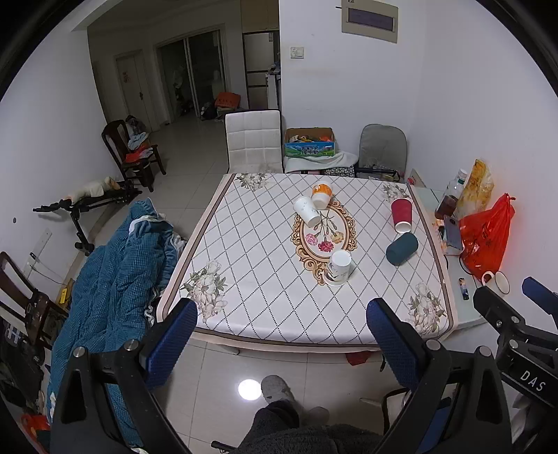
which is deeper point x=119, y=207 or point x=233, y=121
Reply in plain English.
point x=119, y=207
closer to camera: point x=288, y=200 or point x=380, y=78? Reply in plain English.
The nearer one is point x=288, y=200.
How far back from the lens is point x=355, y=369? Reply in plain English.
977 mm from the camera.
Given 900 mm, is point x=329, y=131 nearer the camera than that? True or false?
False.
